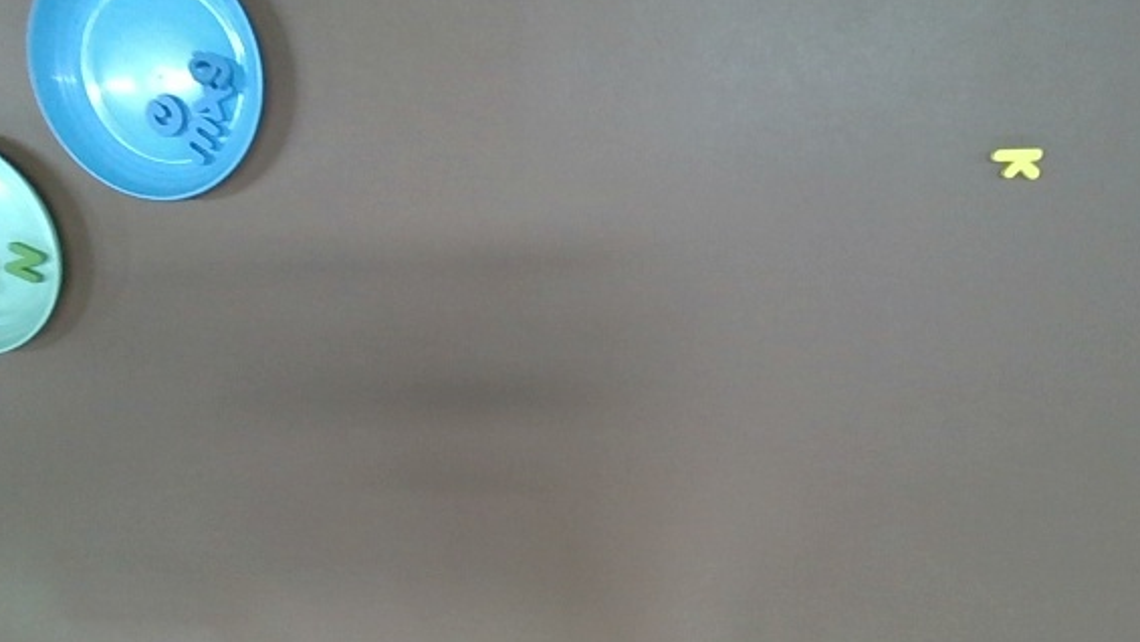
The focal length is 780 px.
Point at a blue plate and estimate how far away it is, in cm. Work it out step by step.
Position in the image: (142, 43)
Endpoints: (29, 66), (261, 66)
Span in pixels = 261 − 29 = 232 px
Actual span ≈ 19.4 cm
Depth = focal length × actual span / span in pixels = 780 × 19.4 / 232 = 65.2 cm
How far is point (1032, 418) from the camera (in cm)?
63.4
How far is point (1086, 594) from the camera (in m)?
0.674
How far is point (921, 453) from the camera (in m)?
0.655
